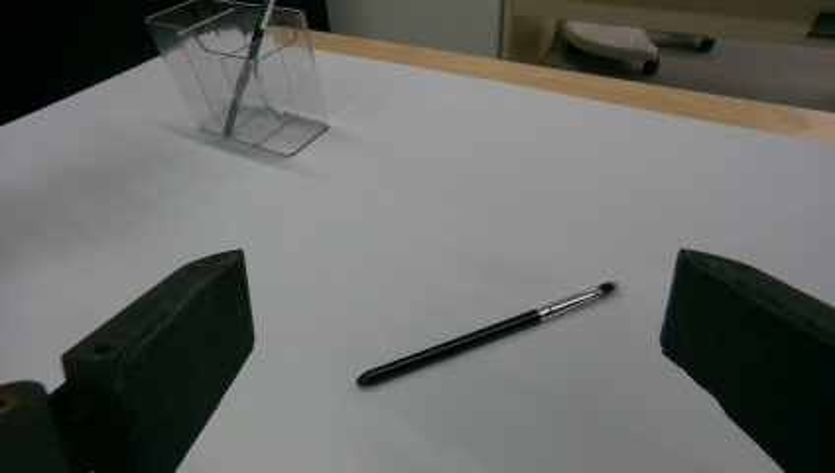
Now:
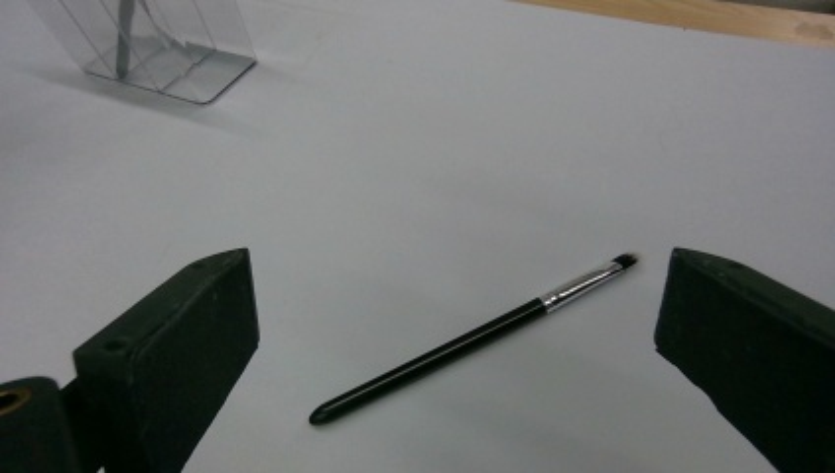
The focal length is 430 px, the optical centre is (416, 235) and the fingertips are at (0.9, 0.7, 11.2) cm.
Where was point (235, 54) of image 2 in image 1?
[313, 120]
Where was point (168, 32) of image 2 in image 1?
[267, 100]
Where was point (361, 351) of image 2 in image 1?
[398, 337]
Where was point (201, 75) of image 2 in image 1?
[287, 134]
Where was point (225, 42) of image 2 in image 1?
[306, 110]
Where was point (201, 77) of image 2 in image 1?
[287, 136]
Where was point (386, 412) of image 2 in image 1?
[415, 381]
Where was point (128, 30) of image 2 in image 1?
[240, 98]
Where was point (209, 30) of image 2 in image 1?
[296, 101]
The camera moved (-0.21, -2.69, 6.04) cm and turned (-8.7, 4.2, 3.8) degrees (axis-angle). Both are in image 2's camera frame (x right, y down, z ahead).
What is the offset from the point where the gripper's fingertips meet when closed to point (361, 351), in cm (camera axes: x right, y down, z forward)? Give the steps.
Match in image 1: (398, 337)
Lens distortion: small
With the camera's turn undone = (398, 337) rotated by (8.7, -4.2, -3.8) degrees = (372, 272)
Shift in y = 272 - 351 = -79 px
Pixels from centre = 272 - 235 = 37 px
Depth = (focal length * move down - pixels from centre * move ahead) / shift = (430 * (-2.69) - 37 * 6.04) / (-79) = (-1156.7 - 223.48) / (-79) = -1380.18 / (-79) = 17.5 cm
Right of the camera = (x - centre x) * depth / focal length = (361 - 416) * 17.5 / 430 = -2.2 cm
Down from the camera = (y - centre y) * depth / focal length = (351 - 235) * 17.5 / 430 = 4.7 cm
Offset = (right, down, depth) - fingertips = (-2.2, 4.7, 17.5) - (0.9, 0.7, 11.2) = (-3.1, 4.0, 6.3) cm
Between the fingers? no
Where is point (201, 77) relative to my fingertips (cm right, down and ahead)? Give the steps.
Match in image 1: (287, 136)
Lens distortion: small
With the camera's turn undone = (287, 136) rotated by (8.7, -4.2, -3.8) degrees = (236, 71)
Shift in x = 236 - 201 = 35 px
Pixels from centre = 236 - 416 = -180 px
Depth = (focal length * move right - pixels from centre * move ahead) / shift = (430 * (-0.21) - (-180) * 6.04) / 35 = (-90.3 - (-1087.2)) / 35 = 996.9 / 35 = 28.5 cm
Right of the camera: about -14.4 cm
Down from the camera: about -10.6 cm
Offset = (right, down, depth) - fingertips = (-14.4, -10.6, 28.5) - (0.9, 0.7, 11.2) = (-15.3, -11.3, 17.3) cm
Between the fingers? no
